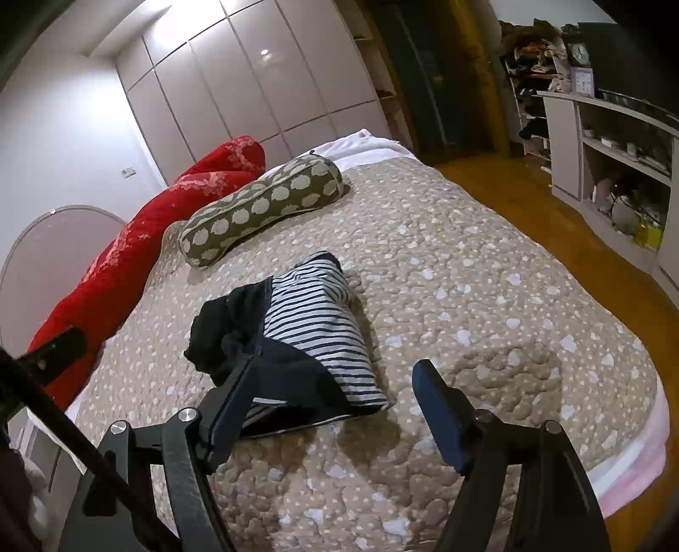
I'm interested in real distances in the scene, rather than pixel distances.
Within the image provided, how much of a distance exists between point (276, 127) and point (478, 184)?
1.668 metres

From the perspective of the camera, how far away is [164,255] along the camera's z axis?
2.192ft

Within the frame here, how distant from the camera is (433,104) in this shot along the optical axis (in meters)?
2.303

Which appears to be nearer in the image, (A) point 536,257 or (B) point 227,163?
(A) point 536,257

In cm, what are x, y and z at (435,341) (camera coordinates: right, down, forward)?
(8.4, 4.2, 20.7)

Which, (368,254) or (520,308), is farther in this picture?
(368,254)

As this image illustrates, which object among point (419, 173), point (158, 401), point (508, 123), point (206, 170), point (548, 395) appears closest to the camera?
point (548, 395)

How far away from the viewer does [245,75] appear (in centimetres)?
149.7

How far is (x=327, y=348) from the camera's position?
7.12 inches

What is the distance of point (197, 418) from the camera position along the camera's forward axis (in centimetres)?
6.8

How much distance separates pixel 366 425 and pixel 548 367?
0.481ft

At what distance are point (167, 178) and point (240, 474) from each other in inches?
109.11

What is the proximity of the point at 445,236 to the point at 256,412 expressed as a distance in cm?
28.7

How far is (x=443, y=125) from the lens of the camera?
8.009 feet

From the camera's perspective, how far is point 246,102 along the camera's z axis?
1662mm

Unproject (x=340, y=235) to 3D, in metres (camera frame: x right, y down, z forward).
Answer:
(0.008, -0.090, 0.411)

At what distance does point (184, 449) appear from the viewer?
5.5 cm
